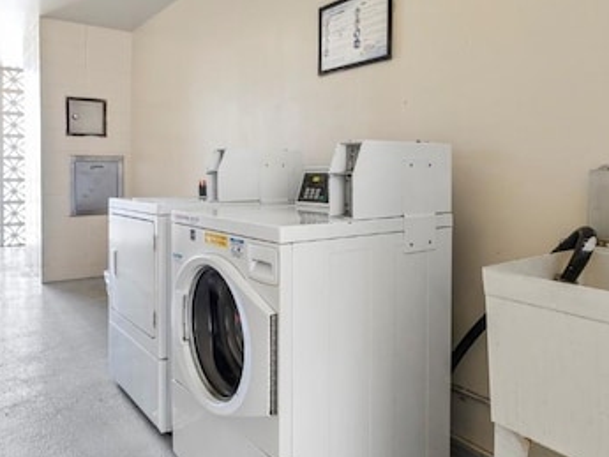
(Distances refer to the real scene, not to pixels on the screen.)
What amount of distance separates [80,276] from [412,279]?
4.41 meters

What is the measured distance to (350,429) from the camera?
5.28 feet

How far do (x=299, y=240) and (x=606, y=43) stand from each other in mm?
1182

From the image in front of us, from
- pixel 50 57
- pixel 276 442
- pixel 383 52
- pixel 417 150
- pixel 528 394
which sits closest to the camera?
pixel 528 394

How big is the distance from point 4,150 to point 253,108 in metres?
5.74

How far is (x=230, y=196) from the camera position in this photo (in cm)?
240

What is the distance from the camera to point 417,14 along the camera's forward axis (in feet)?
6.80

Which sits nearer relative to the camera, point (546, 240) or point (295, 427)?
point (295, 427)

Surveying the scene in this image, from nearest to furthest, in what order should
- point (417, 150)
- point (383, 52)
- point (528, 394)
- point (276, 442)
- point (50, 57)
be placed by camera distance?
point (528, 394), point (276, 442), point (417, 150), point (383, 52), point (50, 57)

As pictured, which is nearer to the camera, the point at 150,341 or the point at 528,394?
the point at 528,394

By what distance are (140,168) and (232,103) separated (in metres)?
2.14

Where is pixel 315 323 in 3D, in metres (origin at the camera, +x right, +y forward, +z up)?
(0.03, 1.48, -0.28)

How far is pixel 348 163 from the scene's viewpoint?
1634mm

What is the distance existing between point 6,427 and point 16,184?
608 centimetres

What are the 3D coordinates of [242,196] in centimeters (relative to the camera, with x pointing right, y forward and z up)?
(-32, 243, 17)

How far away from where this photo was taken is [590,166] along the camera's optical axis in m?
1.61

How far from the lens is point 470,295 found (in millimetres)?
2044

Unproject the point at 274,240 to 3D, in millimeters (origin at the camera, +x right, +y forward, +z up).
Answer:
(-90, 1398, -30)

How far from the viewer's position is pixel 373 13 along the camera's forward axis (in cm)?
225

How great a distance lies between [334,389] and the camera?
1.56 m

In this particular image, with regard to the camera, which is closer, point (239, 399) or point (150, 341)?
point (239, 399)

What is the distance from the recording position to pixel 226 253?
1610 millimetres

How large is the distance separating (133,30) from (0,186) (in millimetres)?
3750
